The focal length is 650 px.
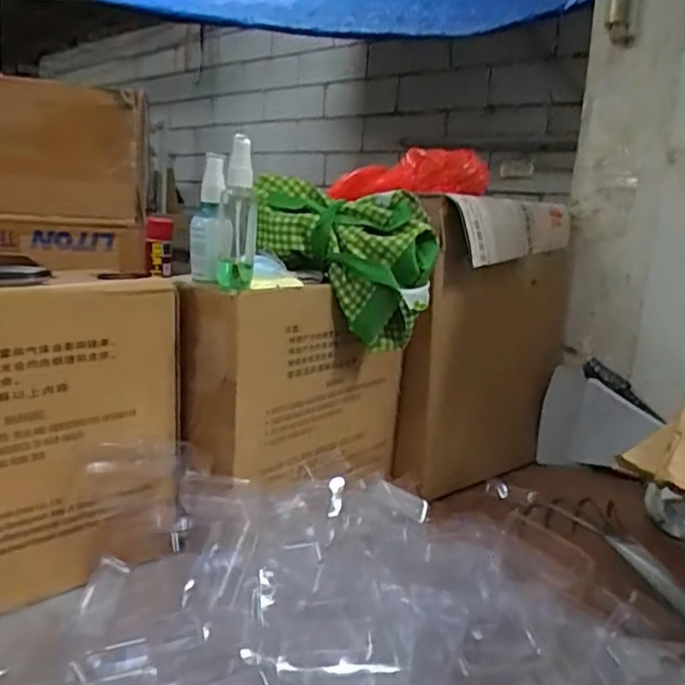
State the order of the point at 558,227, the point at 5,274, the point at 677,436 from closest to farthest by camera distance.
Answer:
1. the point at 677,436
2. the point at 5,274
3. the point at 558,227

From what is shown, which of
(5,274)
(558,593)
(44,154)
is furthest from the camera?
(44,154)

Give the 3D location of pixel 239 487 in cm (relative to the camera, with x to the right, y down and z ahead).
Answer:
(-9.8, 13.7, 61.5)

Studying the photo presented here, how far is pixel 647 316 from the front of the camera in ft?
3.137

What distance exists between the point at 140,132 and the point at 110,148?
0.046 metres

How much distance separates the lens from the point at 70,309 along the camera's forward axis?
54.0 centimetres

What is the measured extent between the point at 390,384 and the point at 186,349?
27.9 centimetres

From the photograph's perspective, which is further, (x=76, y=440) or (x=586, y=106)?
(x=586, y=106)

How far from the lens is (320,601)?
18.26 inches

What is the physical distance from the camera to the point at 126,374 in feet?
1.943

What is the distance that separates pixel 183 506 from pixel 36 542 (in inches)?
4.94

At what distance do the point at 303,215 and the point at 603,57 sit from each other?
562 millimetres

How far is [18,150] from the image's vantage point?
2.386 ft

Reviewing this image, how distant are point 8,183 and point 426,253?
498 millimetres

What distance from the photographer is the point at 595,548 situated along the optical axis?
28.69 inches

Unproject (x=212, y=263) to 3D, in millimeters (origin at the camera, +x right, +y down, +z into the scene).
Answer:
(-125, -76, 625)

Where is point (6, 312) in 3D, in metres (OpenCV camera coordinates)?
(-0.263, -0.024, 0.507)

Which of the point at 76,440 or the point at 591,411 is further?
the point at 591,411

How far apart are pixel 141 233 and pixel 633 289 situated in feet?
2.318

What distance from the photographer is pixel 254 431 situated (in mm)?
633

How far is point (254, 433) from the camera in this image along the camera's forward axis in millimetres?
634

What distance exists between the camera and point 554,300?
0.992m

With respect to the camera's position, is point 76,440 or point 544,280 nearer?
point 76,440
